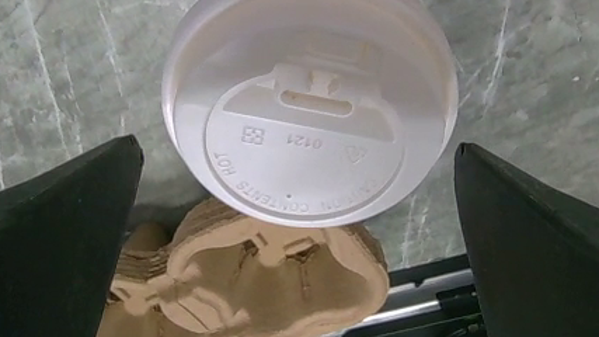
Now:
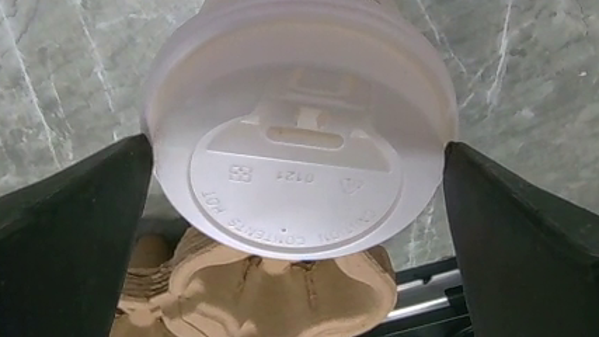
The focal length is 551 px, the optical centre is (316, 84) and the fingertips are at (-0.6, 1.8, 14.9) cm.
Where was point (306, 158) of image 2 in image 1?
[316, 124]
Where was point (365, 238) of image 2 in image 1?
[365, 207]
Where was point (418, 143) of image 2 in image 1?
[422, 112]
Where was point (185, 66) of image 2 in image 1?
[202, 29]
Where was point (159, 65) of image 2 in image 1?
[179, 34]
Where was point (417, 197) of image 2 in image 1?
[417, 167]
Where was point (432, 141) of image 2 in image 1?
[435, 109]
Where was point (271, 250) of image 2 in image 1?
[275, 216]
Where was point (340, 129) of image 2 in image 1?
[349, 96]
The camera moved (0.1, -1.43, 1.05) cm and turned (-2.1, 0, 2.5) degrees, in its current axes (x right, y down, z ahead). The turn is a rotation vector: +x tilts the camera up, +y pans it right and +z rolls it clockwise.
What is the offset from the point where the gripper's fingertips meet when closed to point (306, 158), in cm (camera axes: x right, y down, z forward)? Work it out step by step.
Match in image 1: (316, 124)
Lens distortion: small
Without the rotation = (316, 124) rotated by (2.1, 0, -2.5) degrees = (317, 104)
Shift in y = 104 - 158 = -54 px
Pixels from centre = 104 - 84 = 20 px
Depth = (focal length × move down - pixels from centre × move ahead) / shift = (551 × (-1.43) - 20 × 1.05) / (-54) = (-787.93 - 21) / (-54) = -808.93 / (-54) = 15.0 cm
Right of the camera = (x - centre x) × depth / focal length = (306 - 316) × 15.0 / 551 = -0.3 cm
Down from the camera = (y - centre y) × depth / focal length = (158 - 84) × 15.0 / 551 = 2.0 cm
Offset = (right, down, depth) - fingertips = (-0.3, 2.0, 15.0) - (-0.6, 1.8, 14.9) = (0.3, 0.2, 0.1) cm
Would the fingertips close on that exact spot? yes
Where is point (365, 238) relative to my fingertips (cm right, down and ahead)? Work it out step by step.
Match in image 1: (365, 207)
Lens distortion: small
Without the rotation = (365, 207) rotated by (2.1, 0, -2.5) degrees = (369, 184)
Shift in y = 184 - 238 = -54 px
Pixels from centre = 184 - 84 = 100 px
Depth = (focal length × move down - pixels from centre × move ahead) / shift = (551 × (-1.43) - 100 × 1.05) / (-54) = (-787.93 - 105) / (-54) = -892.93 / (-54) = 16.5 cm
Right of the camera = (x - centre x) × depth / focal length = (365 - 316) × 16.5 / 551 = 1.5 cm
Down from the camera = (y - centre y) × depth / focal length = (238 - 84) × 16.5 / 551 = 4.6 cm
Offset = (right, down, depth) - fingertips = (1.5, 4.6, 16.5) - (-0.6, 1.8, 14.9) = (2.1, 2.8, 1.6) cm
Would the fingertips close on that exact spot? no
